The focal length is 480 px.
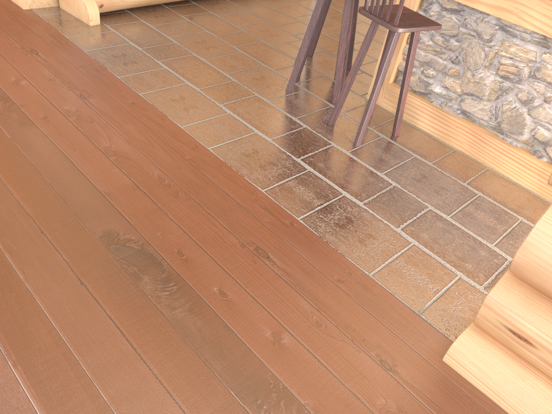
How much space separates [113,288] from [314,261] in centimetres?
98

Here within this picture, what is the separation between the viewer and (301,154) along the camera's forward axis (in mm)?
3222

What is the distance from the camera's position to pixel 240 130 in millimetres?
3335

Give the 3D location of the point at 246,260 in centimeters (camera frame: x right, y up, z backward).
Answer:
(-15, -27, -239)

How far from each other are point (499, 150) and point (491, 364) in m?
1.88

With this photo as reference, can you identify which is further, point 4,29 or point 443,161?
point 4,29

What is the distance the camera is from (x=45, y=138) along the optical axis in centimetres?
290

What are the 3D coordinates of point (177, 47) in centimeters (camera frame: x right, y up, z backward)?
(-87, 141, -424)

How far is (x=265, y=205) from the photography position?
2.74 metres

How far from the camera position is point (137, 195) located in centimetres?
263

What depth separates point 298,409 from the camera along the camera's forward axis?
1.83 m

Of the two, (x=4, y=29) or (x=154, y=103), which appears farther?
(x=4, y=29)

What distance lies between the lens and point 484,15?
10.5 feet

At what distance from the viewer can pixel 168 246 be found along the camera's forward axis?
237cm

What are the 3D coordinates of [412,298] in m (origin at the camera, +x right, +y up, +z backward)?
(0.68, -0.45, -2.37)

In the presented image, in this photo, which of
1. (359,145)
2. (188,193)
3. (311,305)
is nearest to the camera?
(311,305)

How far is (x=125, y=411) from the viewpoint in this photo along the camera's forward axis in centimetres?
172

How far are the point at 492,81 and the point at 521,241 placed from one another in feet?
3.84

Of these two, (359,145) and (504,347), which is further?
(359,145)

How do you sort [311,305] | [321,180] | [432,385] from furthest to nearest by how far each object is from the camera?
[321,180] → [311,305] → [432,385]

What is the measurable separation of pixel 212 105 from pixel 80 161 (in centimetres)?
112

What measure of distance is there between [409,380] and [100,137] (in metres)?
2.26

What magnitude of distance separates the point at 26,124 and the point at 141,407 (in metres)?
2.05
